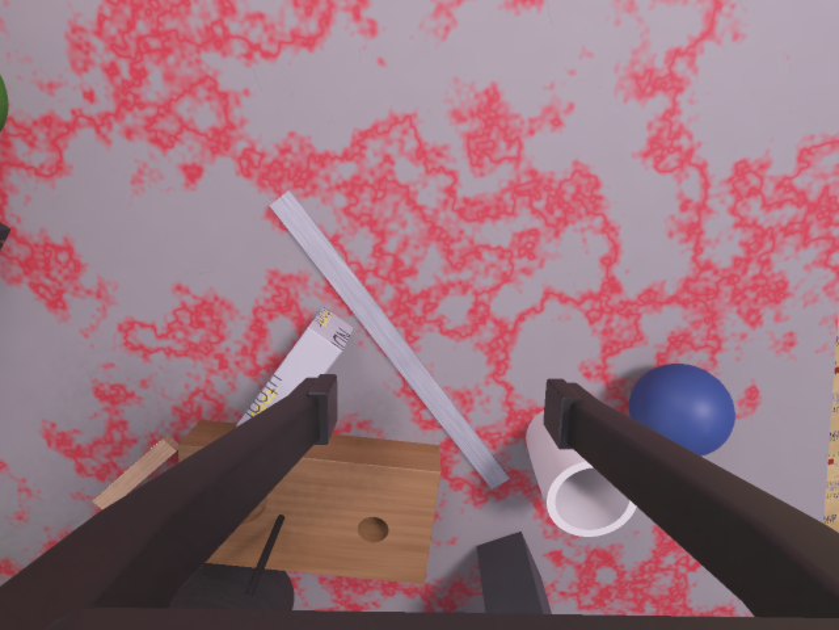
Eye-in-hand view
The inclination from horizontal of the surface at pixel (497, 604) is 90 degrees.
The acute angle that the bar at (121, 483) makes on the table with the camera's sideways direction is 41 degrees.
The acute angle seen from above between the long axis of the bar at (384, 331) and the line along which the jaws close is 53 degrees.
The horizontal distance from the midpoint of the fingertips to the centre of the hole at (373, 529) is 15.7 centimeters.
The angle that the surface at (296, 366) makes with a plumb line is 90 degrees.
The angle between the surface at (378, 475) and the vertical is 90 degrees.
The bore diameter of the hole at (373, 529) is 2.1 centimeters.
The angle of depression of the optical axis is 73 degrees.
